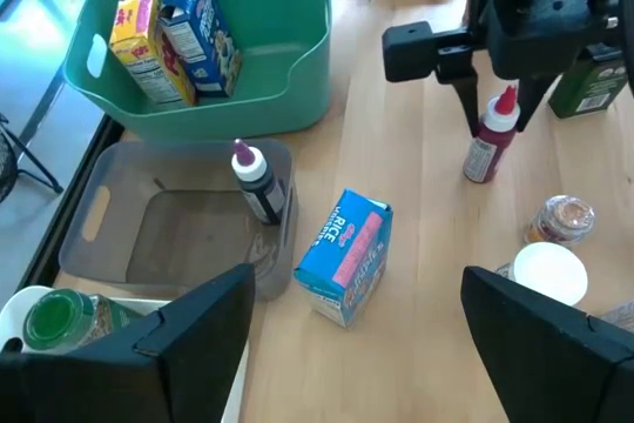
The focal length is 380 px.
Prompt: From the wrist camera, does the green-capped spice jar near (72, 317) show up left or right of the gripper? Tell me briefly.
Response: Left, no doubt.

Prompt: whats the distance gripper tips -> the blue rice box near (339, 269)
No need to be exact. Tell me briefly.
Response: Close to 14 centimetres.

Prompt: Approach-axis distance from fingertips to the green-capped spice jar near (72, 317), please. No need to be exact. Tell me briefly.
Response: About 13 centimetres, forward only.

